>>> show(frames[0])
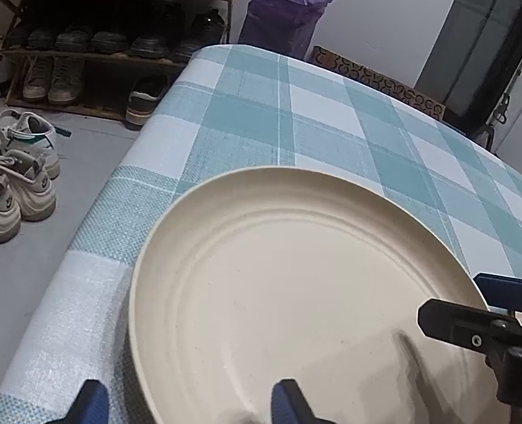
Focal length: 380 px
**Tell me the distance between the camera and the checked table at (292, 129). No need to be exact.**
318 mm

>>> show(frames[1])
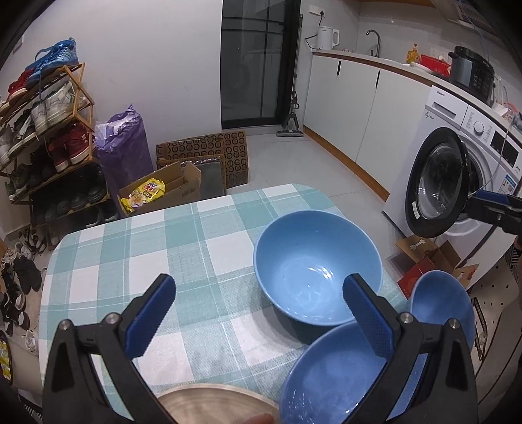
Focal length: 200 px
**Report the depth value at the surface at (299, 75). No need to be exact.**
1462 mm

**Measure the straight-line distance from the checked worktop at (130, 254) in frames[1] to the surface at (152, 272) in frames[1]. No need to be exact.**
65 mm

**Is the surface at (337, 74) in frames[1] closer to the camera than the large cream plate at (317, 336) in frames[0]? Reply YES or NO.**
NO

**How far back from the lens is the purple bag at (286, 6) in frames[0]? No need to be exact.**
753 mm

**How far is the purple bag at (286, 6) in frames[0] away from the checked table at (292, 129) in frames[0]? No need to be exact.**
586 mm

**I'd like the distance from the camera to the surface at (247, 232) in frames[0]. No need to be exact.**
190 mm

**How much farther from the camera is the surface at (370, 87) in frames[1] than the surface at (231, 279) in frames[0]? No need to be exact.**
797 mm

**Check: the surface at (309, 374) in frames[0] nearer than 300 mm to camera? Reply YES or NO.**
YES

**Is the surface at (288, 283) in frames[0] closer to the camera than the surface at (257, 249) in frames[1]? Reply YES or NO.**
YES

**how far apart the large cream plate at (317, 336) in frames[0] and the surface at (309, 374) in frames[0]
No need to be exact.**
20 mm

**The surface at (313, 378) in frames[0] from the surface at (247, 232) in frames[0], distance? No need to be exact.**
79 mm

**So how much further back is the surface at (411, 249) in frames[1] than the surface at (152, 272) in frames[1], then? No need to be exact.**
425 mm

